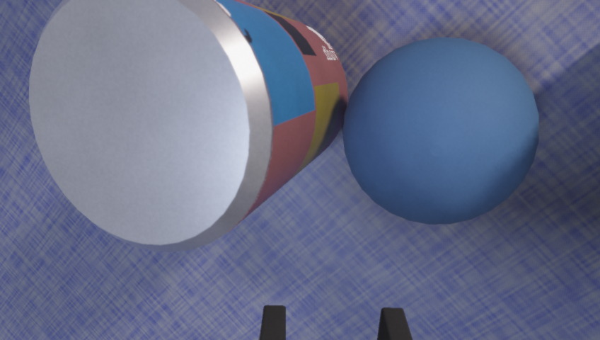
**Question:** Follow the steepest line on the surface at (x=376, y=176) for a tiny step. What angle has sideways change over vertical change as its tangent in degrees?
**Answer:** 53

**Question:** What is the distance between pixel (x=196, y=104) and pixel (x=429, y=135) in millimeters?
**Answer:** 69

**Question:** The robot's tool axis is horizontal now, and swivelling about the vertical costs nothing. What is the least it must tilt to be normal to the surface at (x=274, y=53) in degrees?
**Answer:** 0

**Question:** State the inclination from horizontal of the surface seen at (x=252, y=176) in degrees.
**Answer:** 45

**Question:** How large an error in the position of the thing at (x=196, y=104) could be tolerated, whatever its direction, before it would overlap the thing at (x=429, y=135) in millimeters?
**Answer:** 5

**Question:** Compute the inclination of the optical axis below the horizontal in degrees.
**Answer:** 68

